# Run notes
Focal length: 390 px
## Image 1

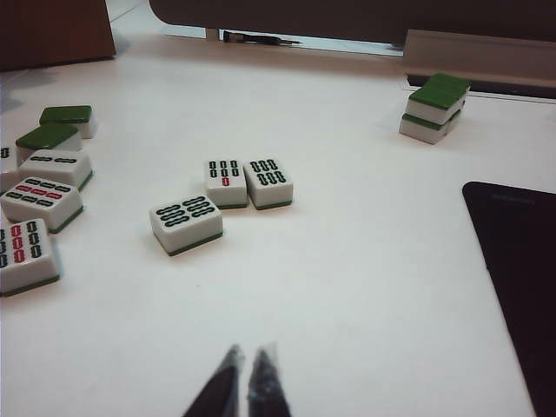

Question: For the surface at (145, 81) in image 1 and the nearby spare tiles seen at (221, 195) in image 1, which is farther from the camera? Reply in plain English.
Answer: In terms of distance to the camera, between the surface at (145, 81) in image 1 and the nearby spare tiles seen at (221, 195) in image 1 the larger belongs to the surface at (145, 81) in image 1.

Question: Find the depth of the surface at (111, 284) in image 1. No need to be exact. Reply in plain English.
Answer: Relative to the camera, the surface at (111, 284) in image 1 sits at a depth of 10 inches.

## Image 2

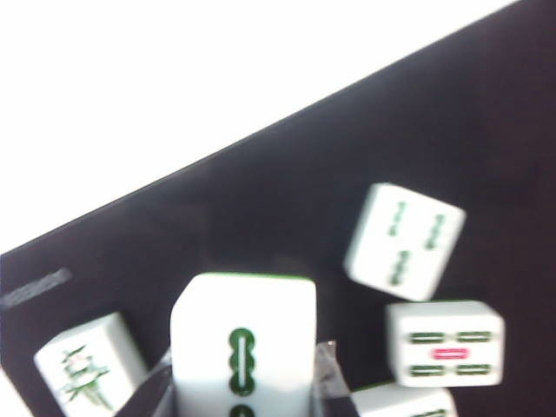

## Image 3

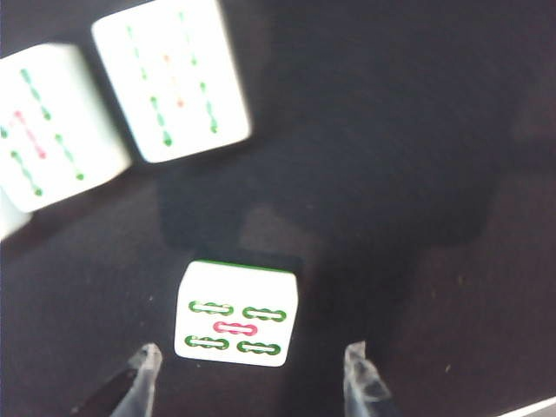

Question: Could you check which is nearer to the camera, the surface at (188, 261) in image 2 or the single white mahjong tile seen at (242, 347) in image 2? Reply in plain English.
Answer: Checking the surface at (188, 261) in image 2 against the single white mahjong tile seen at (242, 347) in image 2, the one with less depth is the single white mahjong tile seen at (242, 347) in image 2.

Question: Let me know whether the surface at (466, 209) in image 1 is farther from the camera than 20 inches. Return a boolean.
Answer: false

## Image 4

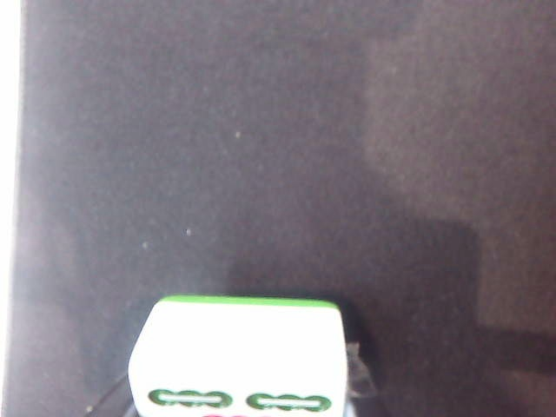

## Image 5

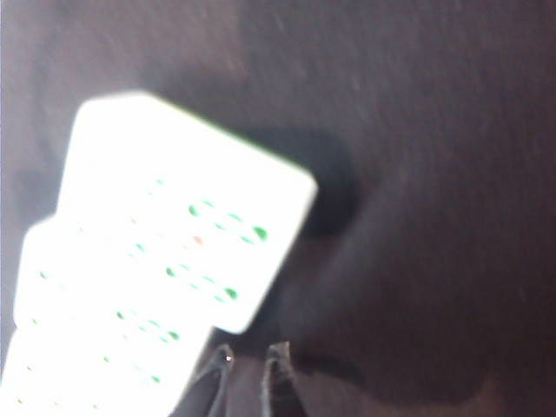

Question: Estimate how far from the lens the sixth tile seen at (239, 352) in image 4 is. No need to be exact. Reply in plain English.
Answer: The estimated depth of the sixth tile seen at (239, 352) in image 4 from the camera is 3 inches.

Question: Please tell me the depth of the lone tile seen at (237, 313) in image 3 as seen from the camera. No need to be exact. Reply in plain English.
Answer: Measured from the camera, the lone tile seen at (237, 313) in image 3 is 6 inches away.

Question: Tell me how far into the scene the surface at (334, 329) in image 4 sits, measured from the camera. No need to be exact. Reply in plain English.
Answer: Relative to the camera, the surface at (334, 329) in image 4 sits at a depth of 3 inches.

